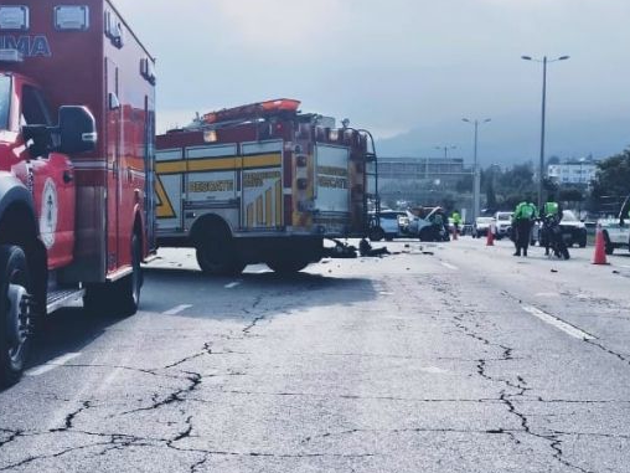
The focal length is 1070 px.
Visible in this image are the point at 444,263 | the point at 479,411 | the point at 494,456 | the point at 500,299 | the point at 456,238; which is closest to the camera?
the point at 494,456

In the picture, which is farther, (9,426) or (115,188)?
(115,188)

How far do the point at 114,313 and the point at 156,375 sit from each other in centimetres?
412

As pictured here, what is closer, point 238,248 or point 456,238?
point 238,248

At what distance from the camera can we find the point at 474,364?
867cm

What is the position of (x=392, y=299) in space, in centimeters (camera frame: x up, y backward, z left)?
(-89, -1497, -109)

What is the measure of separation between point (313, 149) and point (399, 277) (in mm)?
3067

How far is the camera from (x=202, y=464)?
5.42 m

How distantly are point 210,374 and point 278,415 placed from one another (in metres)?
1.66

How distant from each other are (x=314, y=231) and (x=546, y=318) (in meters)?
7.09

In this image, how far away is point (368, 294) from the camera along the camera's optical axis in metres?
15.9

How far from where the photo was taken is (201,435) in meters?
6.09

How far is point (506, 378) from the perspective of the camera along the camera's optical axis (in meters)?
7.99

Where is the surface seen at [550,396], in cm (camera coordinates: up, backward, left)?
(-109, -723, -160)

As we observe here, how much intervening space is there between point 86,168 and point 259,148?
30.3 ft

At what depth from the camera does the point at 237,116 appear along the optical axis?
20.2 metres

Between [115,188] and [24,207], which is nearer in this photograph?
[24,207]

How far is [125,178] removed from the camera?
11399 mm

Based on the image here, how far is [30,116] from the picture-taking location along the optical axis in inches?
357

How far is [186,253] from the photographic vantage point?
103ft

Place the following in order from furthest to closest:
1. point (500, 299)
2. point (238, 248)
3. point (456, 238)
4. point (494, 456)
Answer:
point (456, 238), point (238, 248), point (500, 299), point (494, 456)

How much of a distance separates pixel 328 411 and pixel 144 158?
23.1 feet

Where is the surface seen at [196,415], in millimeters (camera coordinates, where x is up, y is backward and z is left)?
(-1098, -6643, 727)
